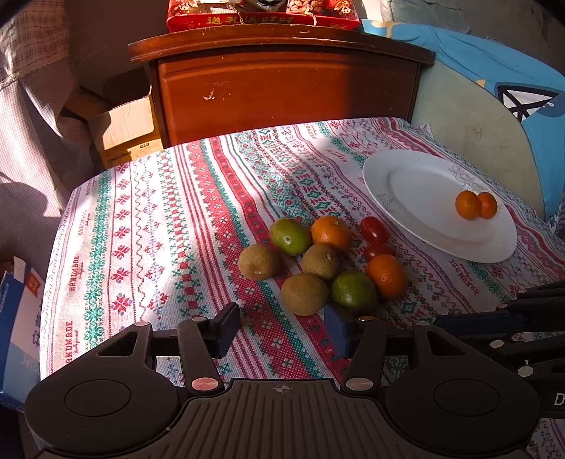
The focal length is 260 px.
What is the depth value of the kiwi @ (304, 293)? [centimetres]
From where the picture was taken, the kiwi @ (304, 293) is about 15.7 centimetres away.
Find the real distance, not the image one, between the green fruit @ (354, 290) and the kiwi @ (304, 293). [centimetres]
Going straight from the green fruit @ (354, 290) to the kiwi @ (304, 293) covers 3.1 centimetres.
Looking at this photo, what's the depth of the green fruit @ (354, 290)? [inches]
The green fruit @ (354, 290) is at a depth of 6.2 inches.
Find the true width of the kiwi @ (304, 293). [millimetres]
The kiwi @ (304, 293) has a width of 27 millimetres.
